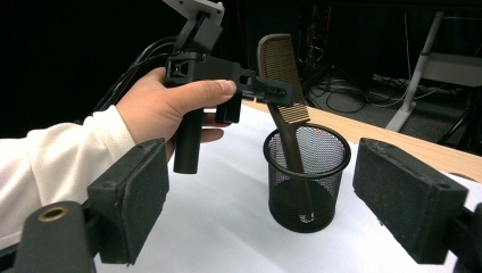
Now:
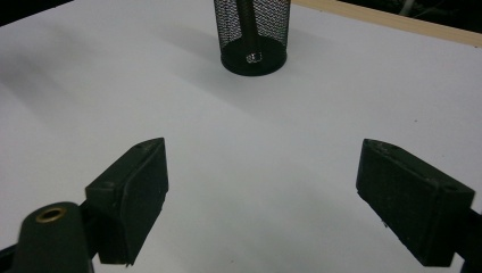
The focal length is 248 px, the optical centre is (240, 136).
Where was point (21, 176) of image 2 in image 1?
out of view
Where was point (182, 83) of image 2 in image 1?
[234, 242]
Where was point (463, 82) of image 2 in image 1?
out of view
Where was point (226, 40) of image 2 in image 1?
[279, 203]
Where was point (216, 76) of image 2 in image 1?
[267, 233]
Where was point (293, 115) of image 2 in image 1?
out of view
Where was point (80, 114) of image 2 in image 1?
out of view
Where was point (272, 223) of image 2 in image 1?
out of view
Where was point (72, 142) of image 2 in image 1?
out of view
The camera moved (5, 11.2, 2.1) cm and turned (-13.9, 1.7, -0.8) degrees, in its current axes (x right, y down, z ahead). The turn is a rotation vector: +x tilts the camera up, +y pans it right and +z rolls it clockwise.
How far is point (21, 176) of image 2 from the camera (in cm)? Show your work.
In image 1: out of view, so can't triangulate
Depth ≈ 21.7 cm
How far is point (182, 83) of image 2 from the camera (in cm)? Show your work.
In image 1: (234, 242)
Lens distortion: small
Corrected for the turn = (234, 242) rotated by (13.9, -1.7, 0.8) degrees = (226, 176)
Shift in y = 176 − 83 = 93 px
Pixels from centre = 176 − 136 = 40 px
Depth = (focal length × move down − pixels from centre × move ahead) / shift = (248 × 11.2 − 40 × 2.1) / 93 = (2777.6 − 84) / 93 = 2693.6 / 93 = 29.0 cm
